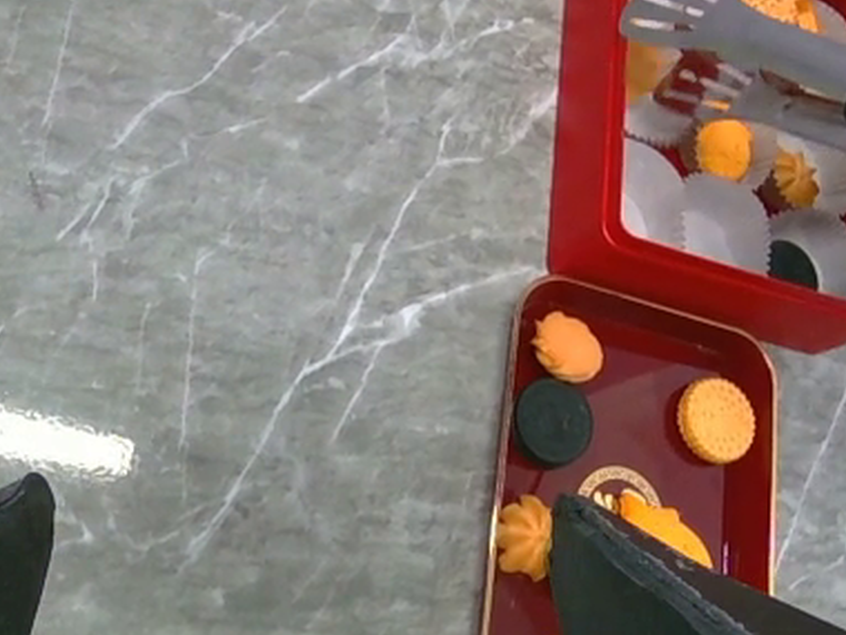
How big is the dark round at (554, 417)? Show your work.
True size ≈ 4.5 cm
Edge pixels: (554, 379), (554, 466)
Apparent size = 466 - 379 = 87 px
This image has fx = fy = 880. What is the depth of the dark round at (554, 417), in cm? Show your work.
Depth = focal length · true size / apparent size = 880 · 4.5 / 87 = 45.5 cm
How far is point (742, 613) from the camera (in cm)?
9.2
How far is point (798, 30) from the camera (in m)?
0.39
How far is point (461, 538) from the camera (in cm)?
43.6
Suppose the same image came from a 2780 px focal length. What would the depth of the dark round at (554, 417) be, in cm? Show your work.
Depth = focal length · true size / apparent size = 2780 · 4.5 / 87 = 143.8 cm
